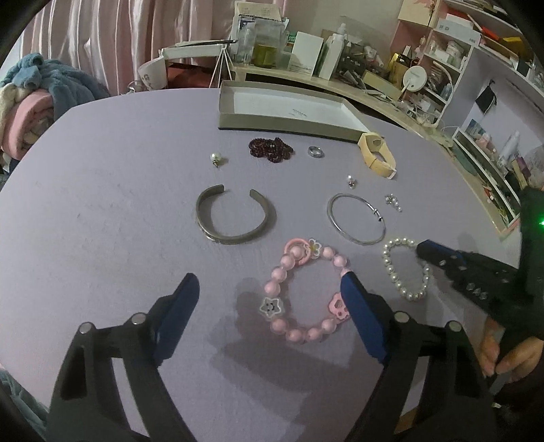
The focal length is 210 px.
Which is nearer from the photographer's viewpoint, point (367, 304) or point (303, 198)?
point (367, 304)

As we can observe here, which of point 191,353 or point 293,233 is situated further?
point 293,233

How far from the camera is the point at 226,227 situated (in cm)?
18.2

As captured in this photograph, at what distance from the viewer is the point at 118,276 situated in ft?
0.437

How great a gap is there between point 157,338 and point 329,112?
0.484m

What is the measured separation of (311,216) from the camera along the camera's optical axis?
210 millimetres

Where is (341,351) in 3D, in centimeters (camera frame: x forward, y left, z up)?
(13.3, -5.4, -10.0)

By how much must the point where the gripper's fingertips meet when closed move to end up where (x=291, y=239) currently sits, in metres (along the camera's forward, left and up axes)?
(0.058, -0.018, 0.020)

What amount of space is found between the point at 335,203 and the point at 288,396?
197 mm

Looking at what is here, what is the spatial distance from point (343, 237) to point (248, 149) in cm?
16.1

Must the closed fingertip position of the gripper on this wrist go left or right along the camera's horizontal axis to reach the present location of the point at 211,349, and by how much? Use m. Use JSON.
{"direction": "left", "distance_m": 0.040}

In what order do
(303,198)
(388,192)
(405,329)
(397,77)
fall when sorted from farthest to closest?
(397,77) → (388,192) → (303,198) → (405,329)

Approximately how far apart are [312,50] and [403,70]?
59.9 centimetres

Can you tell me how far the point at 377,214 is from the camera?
0.753 ft

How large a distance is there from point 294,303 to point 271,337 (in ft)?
0.107

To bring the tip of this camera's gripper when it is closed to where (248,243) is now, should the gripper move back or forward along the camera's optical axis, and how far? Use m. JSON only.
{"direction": "forward", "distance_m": 0.046}

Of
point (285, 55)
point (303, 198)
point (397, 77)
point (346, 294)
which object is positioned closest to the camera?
point (346, 294)

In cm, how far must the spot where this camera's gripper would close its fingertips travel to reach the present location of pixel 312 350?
6.8

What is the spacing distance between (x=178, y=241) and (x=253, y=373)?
0.120 meters

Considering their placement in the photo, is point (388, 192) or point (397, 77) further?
point (397, 77)

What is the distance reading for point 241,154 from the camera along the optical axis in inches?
9.84

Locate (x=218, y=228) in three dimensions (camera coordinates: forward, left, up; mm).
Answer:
(180, 46, -6)

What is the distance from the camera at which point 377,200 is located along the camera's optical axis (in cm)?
25.0

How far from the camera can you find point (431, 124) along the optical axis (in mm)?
700

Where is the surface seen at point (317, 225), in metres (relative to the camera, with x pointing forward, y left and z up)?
(0.204, -0.046, -0.003)

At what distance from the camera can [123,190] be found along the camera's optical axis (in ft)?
0.606

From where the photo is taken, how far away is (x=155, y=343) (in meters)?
0.059
